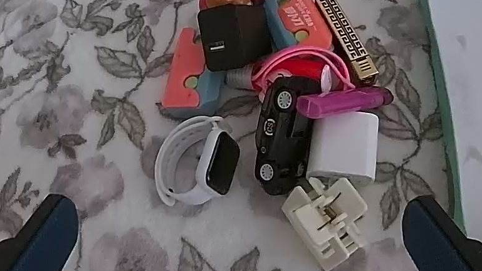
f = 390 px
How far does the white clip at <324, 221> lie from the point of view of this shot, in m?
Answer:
About 0.193 metres
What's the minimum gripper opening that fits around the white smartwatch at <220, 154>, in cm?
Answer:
About 5.6 centimetres
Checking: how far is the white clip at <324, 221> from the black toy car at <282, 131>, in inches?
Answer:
About 2.4 inches
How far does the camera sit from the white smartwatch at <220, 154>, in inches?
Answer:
About 9.5 inches
